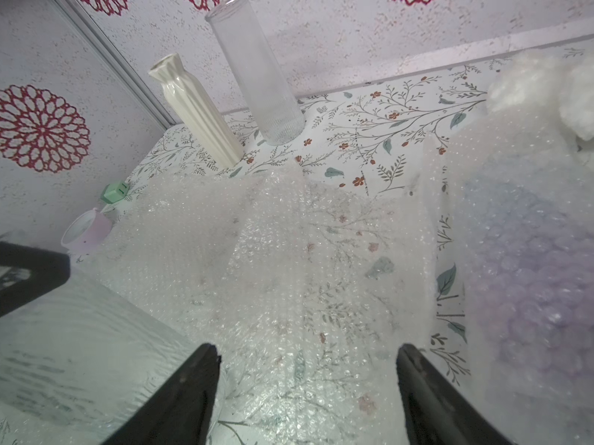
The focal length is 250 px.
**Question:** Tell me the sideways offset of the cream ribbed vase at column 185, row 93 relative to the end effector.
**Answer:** Left: 19.4 cm

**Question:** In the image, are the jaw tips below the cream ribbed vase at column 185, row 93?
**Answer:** Yes

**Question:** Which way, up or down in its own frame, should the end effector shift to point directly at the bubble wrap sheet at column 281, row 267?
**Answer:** Down

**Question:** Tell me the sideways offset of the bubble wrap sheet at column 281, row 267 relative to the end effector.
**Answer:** Left: 3.4 cm

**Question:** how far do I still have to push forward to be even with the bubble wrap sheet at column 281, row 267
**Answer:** 19.1 cm

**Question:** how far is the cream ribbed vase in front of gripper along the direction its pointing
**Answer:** 36.4 cm

